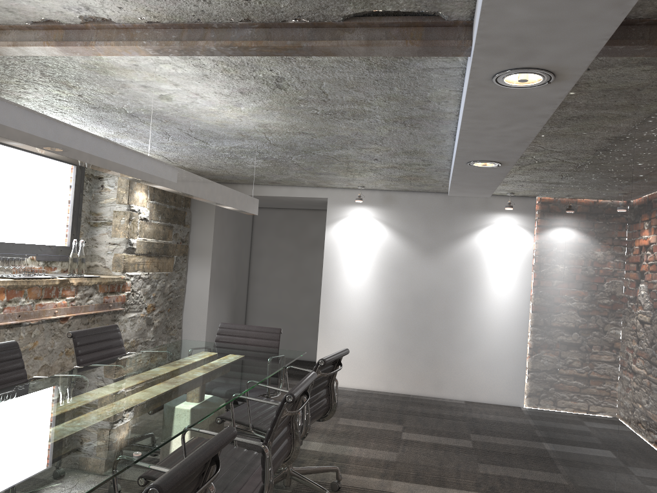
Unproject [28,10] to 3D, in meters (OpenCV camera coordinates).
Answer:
(-1.06, -0.84, 2.03)

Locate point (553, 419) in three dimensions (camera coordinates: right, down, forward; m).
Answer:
(1.74, 1.33, 4.42)

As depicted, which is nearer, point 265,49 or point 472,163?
point 265,49

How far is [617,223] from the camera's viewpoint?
125 inches

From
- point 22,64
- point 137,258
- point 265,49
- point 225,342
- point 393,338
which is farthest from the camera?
point 393,338

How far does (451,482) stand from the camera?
3.61 metres

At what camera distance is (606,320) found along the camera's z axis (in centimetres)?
324

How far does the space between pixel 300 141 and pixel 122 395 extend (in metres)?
2.16

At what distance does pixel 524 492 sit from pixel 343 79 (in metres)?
2.72

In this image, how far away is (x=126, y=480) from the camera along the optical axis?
329 centimetres

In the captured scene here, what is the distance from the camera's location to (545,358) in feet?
16.0

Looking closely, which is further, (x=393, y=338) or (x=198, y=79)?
(x=393, y=338)

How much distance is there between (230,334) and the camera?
4.13 metres

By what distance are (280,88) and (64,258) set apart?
123 inches

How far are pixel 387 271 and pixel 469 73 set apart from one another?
426cm

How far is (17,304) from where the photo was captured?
3.89 m

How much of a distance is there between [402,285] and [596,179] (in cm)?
275

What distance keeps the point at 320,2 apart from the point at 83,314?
3.57m

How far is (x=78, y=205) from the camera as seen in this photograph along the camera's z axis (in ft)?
16.7

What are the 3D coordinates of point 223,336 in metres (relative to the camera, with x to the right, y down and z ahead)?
(-0.76, 0.65, 4.14)

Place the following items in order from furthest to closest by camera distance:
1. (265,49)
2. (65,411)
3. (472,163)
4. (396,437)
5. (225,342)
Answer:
(396,437) > (225,342) > (472,163) > (65,411) > (265,49)

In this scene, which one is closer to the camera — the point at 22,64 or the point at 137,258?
the point at 22,64

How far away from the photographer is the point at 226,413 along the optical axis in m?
3.12
